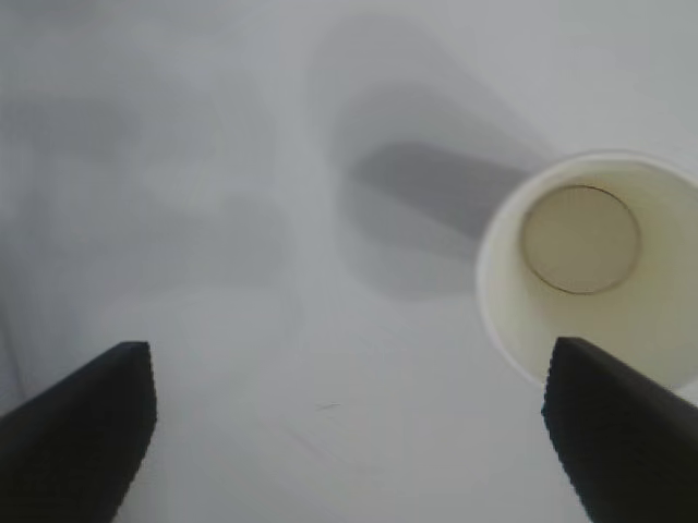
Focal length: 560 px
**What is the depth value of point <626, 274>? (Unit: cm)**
29.5 cm

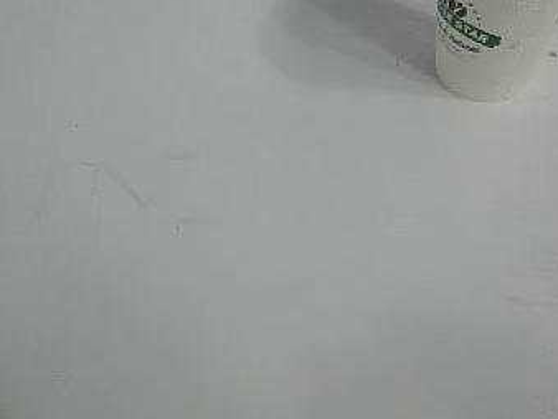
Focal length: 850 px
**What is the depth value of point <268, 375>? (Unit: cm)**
38.2 cm

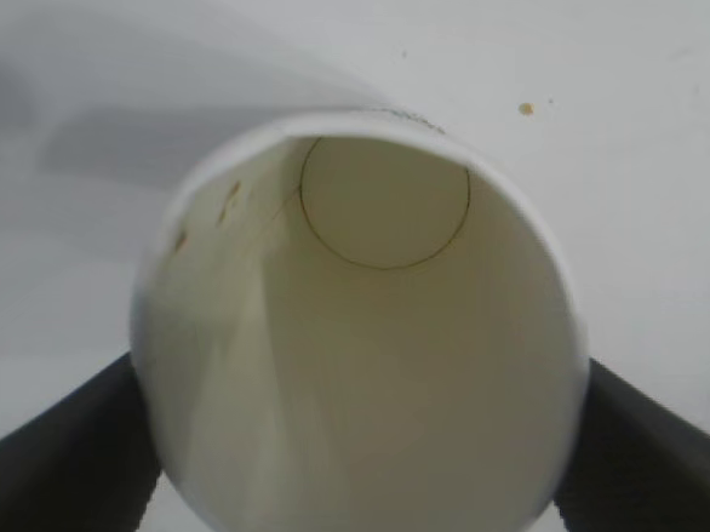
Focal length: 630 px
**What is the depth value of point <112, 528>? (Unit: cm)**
10.0 cm

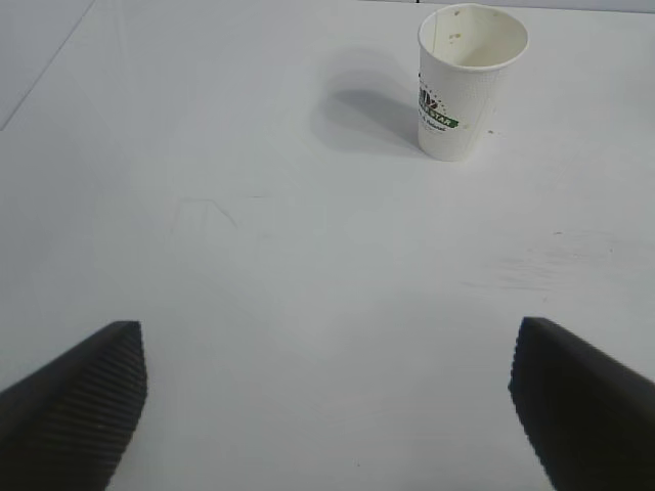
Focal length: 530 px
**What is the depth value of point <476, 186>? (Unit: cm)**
46.4 cm

